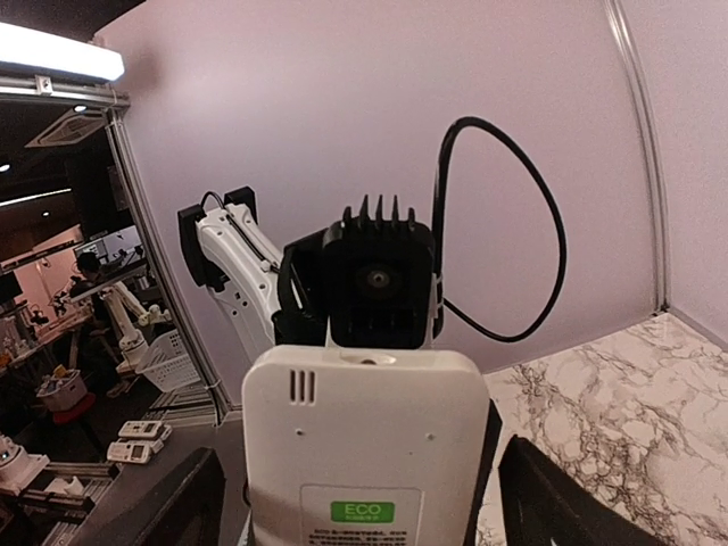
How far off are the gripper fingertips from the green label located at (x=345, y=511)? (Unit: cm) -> about 1.8 centimetres
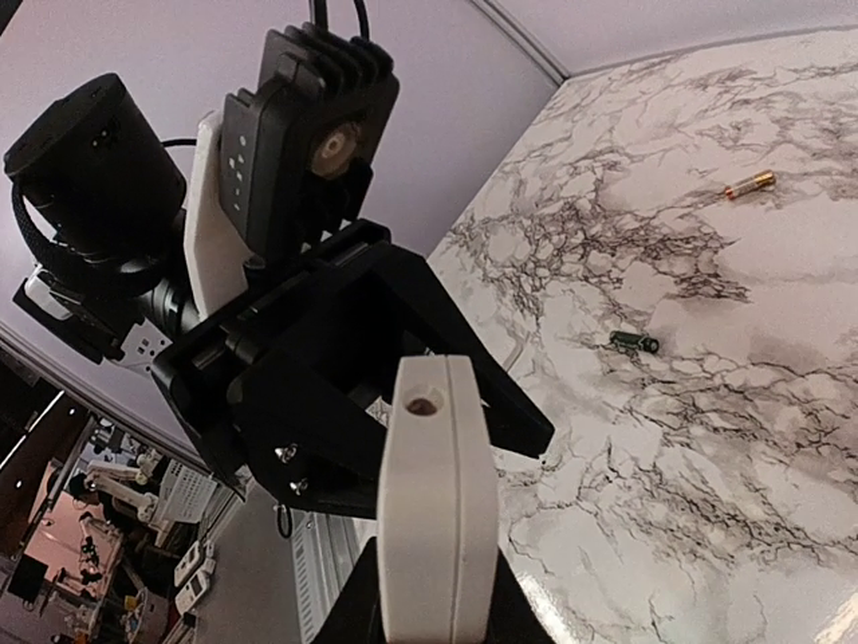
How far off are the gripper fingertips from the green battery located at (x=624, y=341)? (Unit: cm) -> about 27.2 centimetres
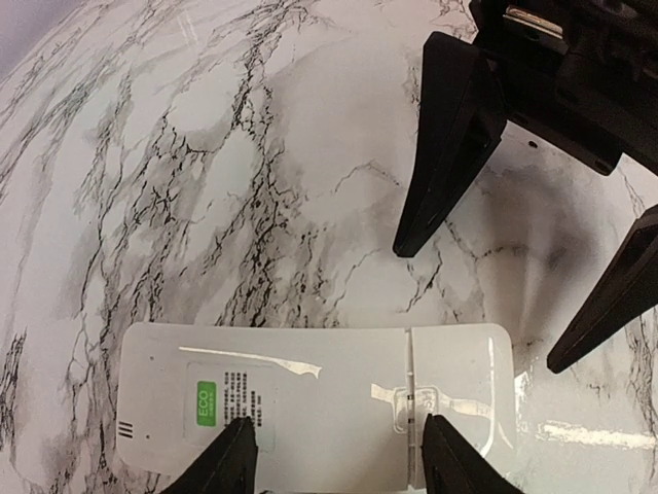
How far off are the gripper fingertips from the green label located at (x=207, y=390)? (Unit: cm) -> about 4.5 centimetres
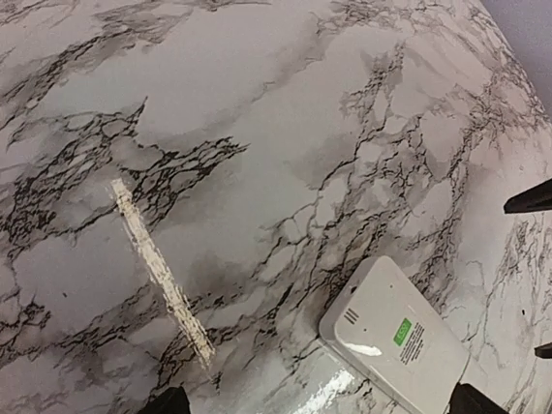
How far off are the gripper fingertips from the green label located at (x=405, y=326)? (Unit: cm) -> about 8.9 centimetres
